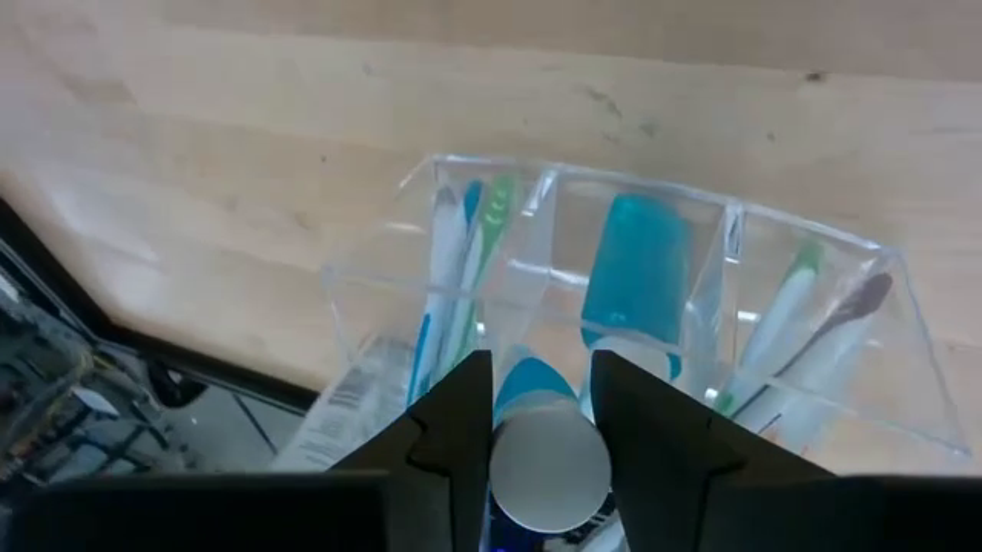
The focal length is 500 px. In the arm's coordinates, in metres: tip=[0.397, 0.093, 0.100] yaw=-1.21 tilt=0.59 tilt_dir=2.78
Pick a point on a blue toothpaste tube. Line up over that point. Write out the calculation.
Blue toothpaste tube: pixel (540, 459)
Going straight down, the gripper lands at: (642, 149)
Gap right in the image ≈ 0.008 m, ignoring height (the point only appears left of the landing spot because of the viewpoint)
Gap up in the image ≈ 0.005 m, ignoring height (the point only appears below the landing spot because of the viewpoint)
Image right, in the arm's axes = (cos(yaw), sin(yaw)) = (cos(-1.21), sin(-1.21)) = (0.353, -0.936)
Image up, in the arm's axes = (-sin(yaw), cos(yaw)) = (0.936, 0.353)
Move = gap right × image right + gap up × image up = 0.008 × (0.353, -0.936) + 0.005 × (0.936, 0.353) = (0.008, -0.006) m
Goal = tip + move = (0.397, 0.093) + (0.008, -0.006) = (0.405, 0.087) m
Distance to move = √(0.008² + (-0.006)²) = 0.010 m
Already lined up (within 0.02 m)? 0.010 < 0.02, so yes
